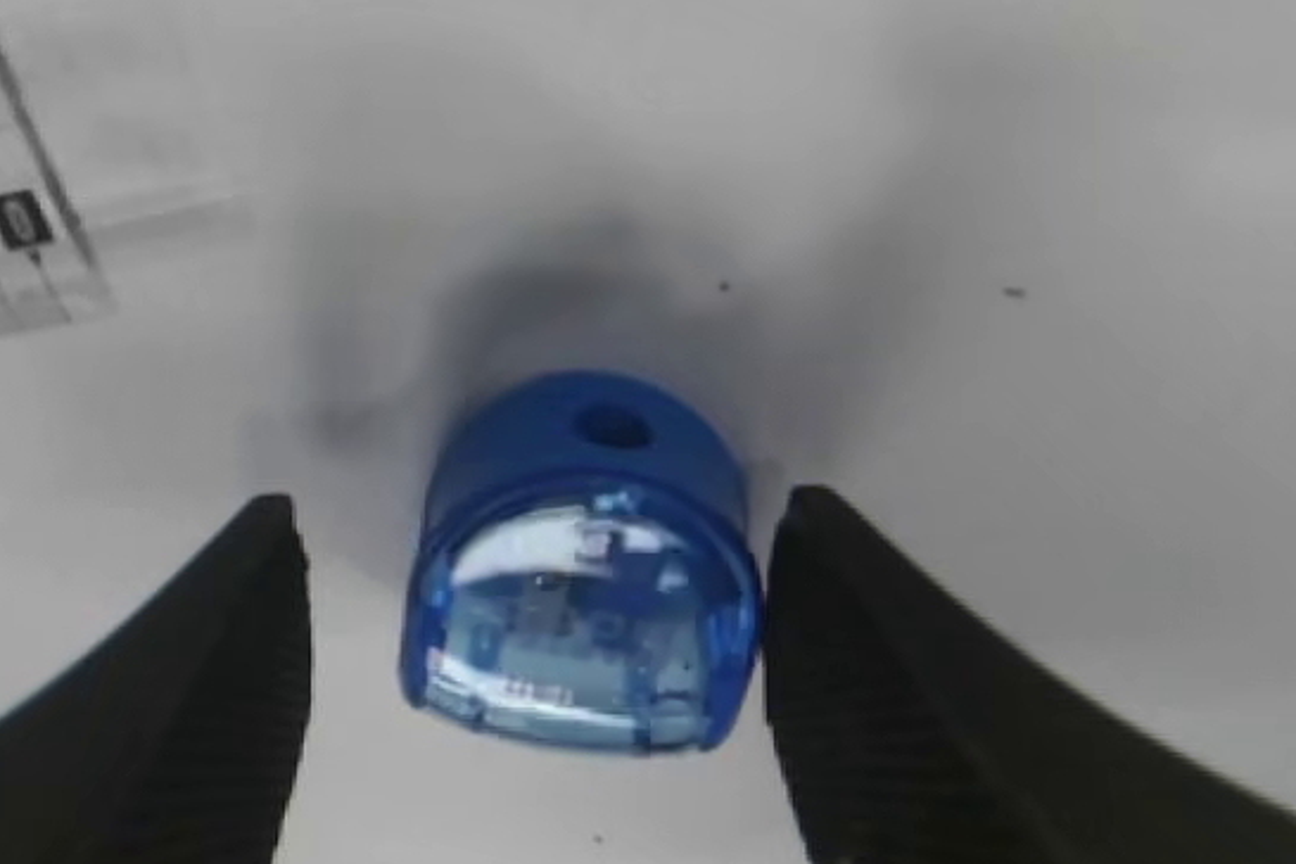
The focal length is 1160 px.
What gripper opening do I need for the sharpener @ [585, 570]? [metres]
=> 0.035 metres.
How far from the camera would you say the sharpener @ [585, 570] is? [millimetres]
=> 115 millimetres.
